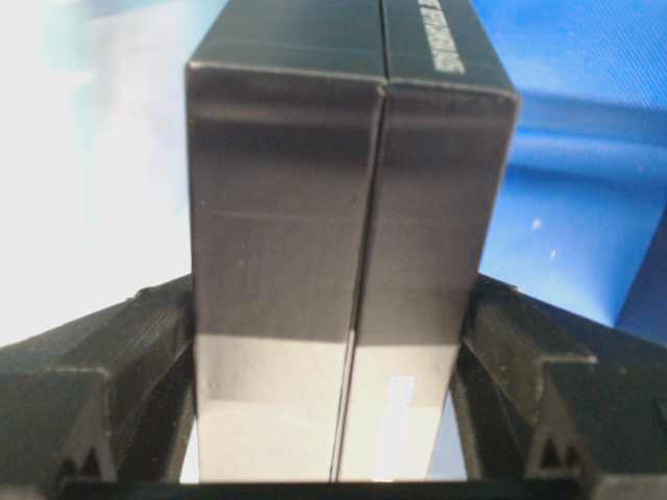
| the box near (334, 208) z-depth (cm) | 10 |
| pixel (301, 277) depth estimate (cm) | 11 |
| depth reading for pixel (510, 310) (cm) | 12 |
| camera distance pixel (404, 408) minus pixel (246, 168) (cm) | 3 |
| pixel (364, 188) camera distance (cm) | 10 |
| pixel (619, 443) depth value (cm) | 8 |
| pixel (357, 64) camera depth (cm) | 10 |
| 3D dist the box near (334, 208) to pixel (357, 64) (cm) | 2 |
